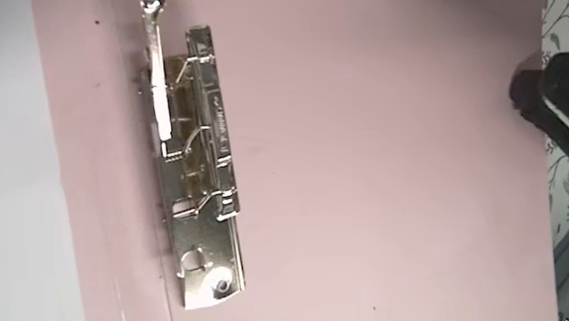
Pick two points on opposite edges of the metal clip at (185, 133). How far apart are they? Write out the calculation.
Real size ~ 2.9 cm
Opposite edges: (154, 139), (227, 126)
Size in pixels = sqrt((227 - 154)**2 + (139 - 126)**2) = 74 px
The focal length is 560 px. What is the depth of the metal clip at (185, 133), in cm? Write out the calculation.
Distance from the camera = focal length * real size / size in pixels = 560 * 2.9 / 74 = 21.9 cm
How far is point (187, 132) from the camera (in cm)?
22.2
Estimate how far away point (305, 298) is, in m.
0.264
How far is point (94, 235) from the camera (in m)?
0.213
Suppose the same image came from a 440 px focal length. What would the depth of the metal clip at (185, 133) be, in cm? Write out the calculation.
Distance from the camera = focal length * real size / size in pixels = 440 * 2.9 / 74 = 17.2 cm
